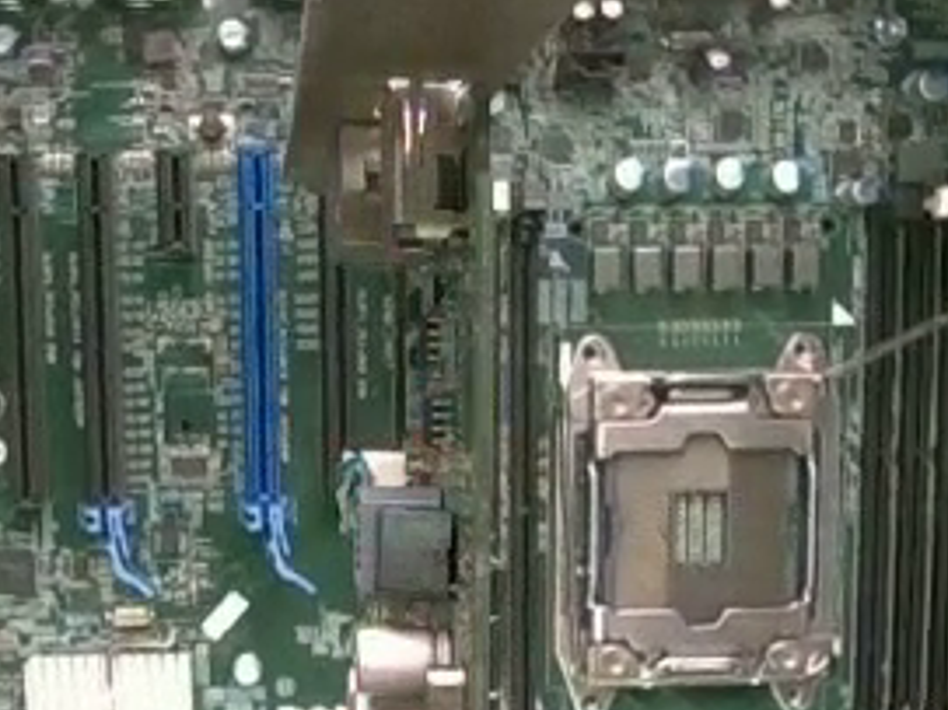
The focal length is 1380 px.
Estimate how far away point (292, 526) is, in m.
0.363
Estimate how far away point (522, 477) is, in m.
0.361
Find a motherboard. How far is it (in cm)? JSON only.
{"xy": [148, 435], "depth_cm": 36.1}
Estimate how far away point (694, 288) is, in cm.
36.1
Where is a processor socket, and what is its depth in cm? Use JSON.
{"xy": [694, 522], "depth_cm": 36.6}
